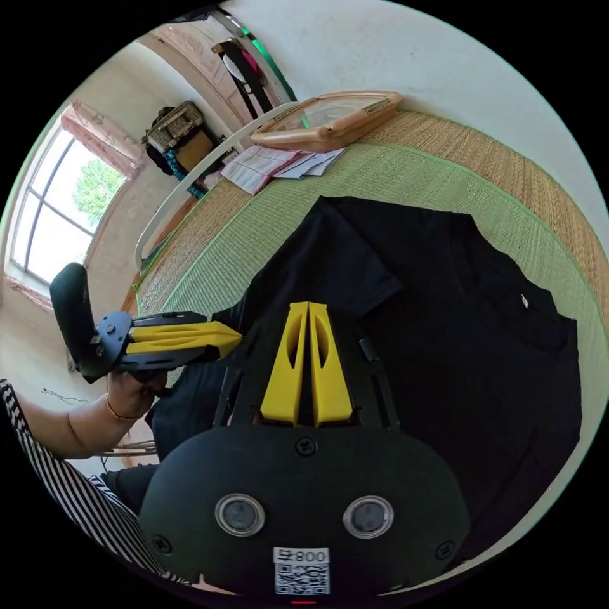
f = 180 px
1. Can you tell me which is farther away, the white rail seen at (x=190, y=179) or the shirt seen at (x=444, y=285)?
Probably the white rail.
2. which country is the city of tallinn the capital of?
estonia
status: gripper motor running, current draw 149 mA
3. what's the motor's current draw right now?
the motor is drawing 149 mA.
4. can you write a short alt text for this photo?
a fisheye view of yellow-fingered grippers over black clothing spread on a woven mat, with a window off to the left.
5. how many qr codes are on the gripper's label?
there's one qr code on the label.
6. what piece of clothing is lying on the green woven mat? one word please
shirt
